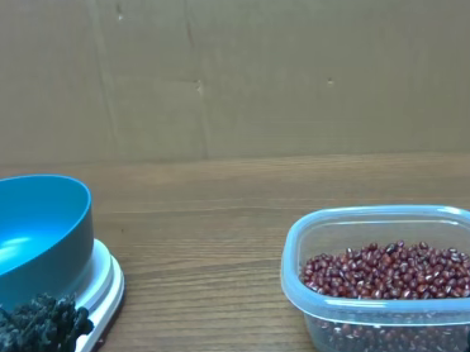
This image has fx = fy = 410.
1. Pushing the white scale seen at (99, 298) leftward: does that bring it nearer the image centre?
No
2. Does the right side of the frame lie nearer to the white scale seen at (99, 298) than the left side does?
No
